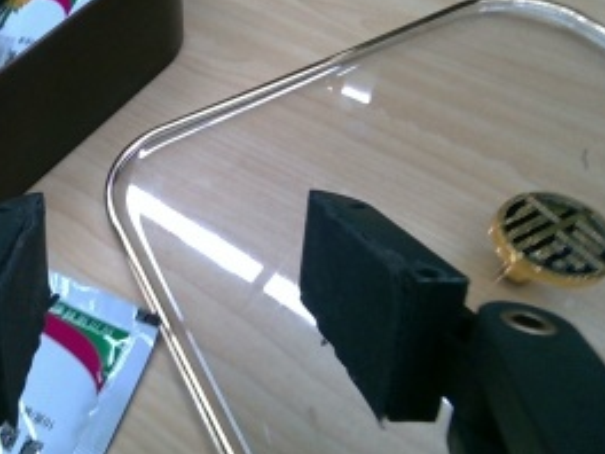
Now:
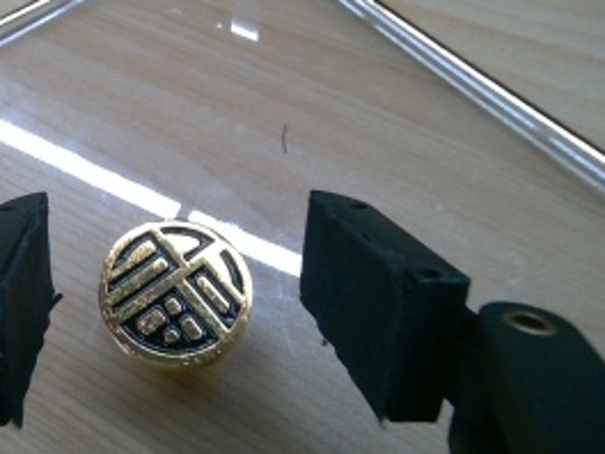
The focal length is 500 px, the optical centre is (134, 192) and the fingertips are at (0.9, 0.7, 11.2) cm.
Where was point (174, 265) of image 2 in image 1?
[552, 221]
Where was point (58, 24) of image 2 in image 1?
[377, 61]
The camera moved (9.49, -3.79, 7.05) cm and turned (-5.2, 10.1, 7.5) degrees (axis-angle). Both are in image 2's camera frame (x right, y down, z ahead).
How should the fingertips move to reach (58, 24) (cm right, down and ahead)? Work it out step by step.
Same point in image 1: (377, 61)
Lens distortion: small
Corrected for the turn = (377, 61) rotated by (5.2, -10.1, -7.5) degrees = (260, -3)
Shift in x = 260 - 58 = 202 px
Pixels from centre = 260 - 134 = 126 px
Depth = (focal length × move right - pixels from centre × move ahead) / shift = (500 × 9.49 - 126 × 7.05) / 202 = (4745 - 888.3) / 202 = 3856.7 / 202 = 19.1 cm
Right of the camera = (x - centre x) × depth / focal length = (58 - 134) × 19.1 / 500 = -2.9 cm
Down from the camera = (y - centre y) × depth / focal length = (24 - 192) × 19.1 / 500 = -6.4 cm
From the fingertips = (right, down, depth) - fingertips = (-2.9, -6.4, 19.1) - (0.9, 0.7, 11.2) = (-3.8, -7.1, 7.9) cm
Between the fingers? no
